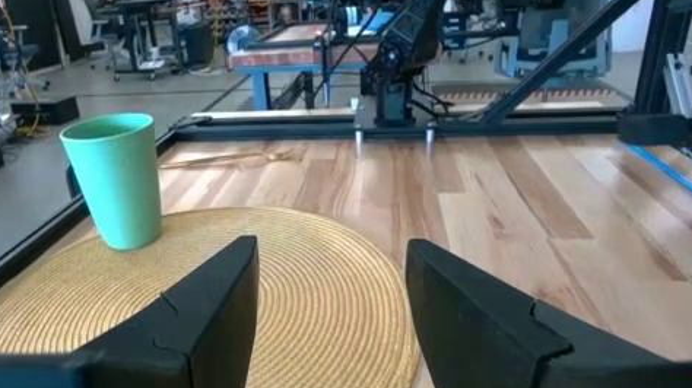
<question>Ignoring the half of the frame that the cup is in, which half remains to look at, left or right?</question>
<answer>Right.</answer>
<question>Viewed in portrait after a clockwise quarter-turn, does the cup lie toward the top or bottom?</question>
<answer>Top.</answer>
